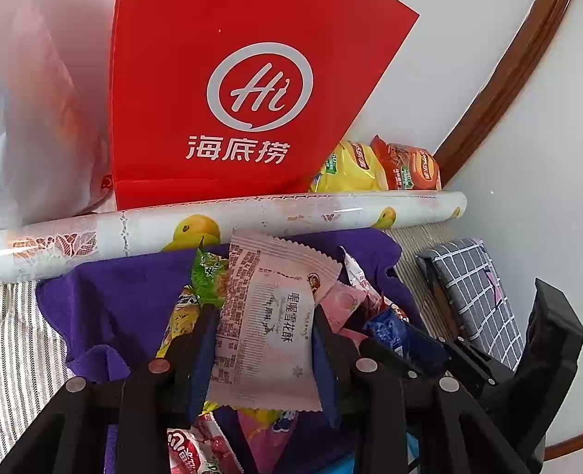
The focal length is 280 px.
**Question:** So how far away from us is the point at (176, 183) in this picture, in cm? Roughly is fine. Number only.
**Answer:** 25

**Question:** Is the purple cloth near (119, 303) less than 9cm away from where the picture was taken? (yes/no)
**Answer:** No.

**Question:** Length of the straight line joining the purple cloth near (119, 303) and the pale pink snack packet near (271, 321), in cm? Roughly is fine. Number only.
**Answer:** 17

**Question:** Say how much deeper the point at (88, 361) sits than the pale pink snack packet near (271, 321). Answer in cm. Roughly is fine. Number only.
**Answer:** 4

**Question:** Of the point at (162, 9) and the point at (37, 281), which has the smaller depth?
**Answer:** point at (162, 9)

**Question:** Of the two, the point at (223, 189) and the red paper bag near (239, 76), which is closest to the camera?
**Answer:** red paper bag near (239, 76)

